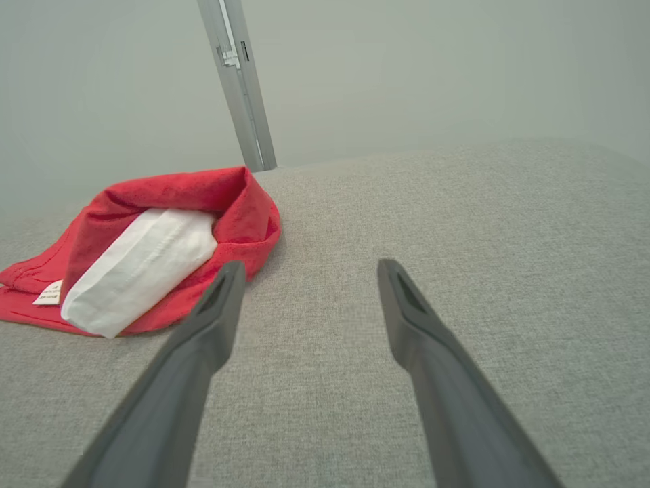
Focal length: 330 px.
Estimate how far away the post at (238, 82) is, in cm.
65.1
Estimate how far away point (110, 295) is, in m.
0.207
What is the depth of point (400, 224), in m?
0.284
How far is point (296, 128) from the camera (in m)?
0.692
